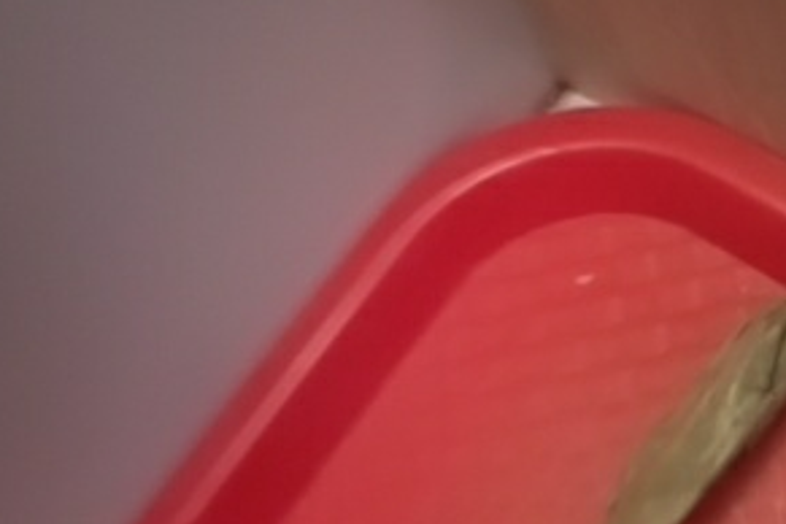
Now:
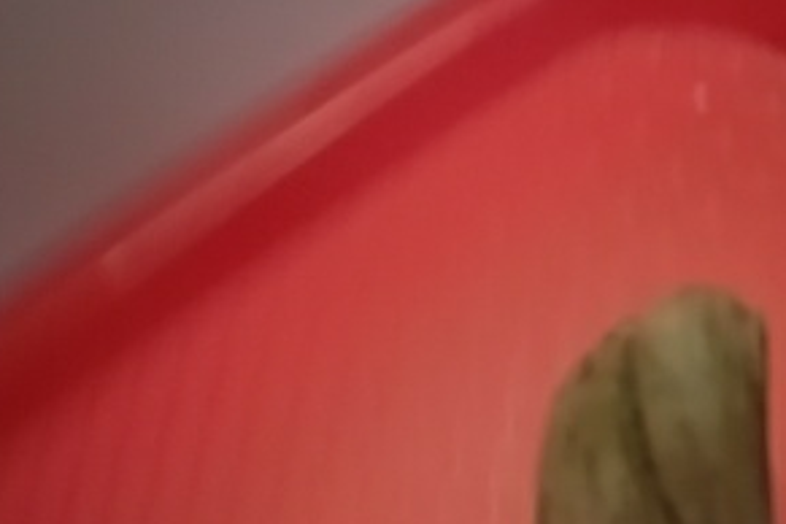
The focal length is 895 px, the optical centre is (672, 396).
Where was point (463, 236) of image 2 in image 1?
[410, 476]
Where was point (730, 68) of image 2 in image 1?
[605, 246]
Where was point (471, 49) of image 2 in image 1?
[369, 312]
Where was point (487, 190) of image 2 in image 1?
[421, 428]
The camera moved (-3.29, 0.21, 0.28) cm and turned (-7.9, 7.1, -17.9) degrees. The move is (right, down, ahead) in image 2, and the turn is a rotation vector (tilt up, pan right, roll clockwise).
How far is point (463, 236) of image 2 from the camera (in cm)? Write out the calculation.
Same point in image 1: (410, 476)
Lens distortion: small
Without the rotation = (410, 476) rotated by (7.9, -7.1, 17.9) degrees = (292, 249)
Parallax in x = 292 - 463 = -171 px
Pixels from centre = 292 - 672 = -380 px
Depth = (focal length × move right - pixels from centre × move ahead) / parallax = (895 × (-3.29) - (-380) × 0.28) / (-171) = (-2944.55 - (-106.4)) / (-171) = -2838.15 / (-171) = 16.6 cm
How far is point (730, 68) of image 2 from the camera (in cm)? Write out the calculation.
Same point in image 1: (605, 246)
Lens distortion: small
Without the rotation = (605, 246) rotated by (7.9, -7.1, 17.9) degrees = (561, 82)
Parallax in x = 561 - 730 = -169 px
Pixels from centre = 561 - 672 = -111 px
Depth = (focal length × move right - pixels from centre × move ahead) / parallax = (895 × (-3.29) - (-111) × 0.28) / (-169) = (-2944.55 - (-31.08)) / (-169) = -2913.47 / (-169) = 17.2 cm
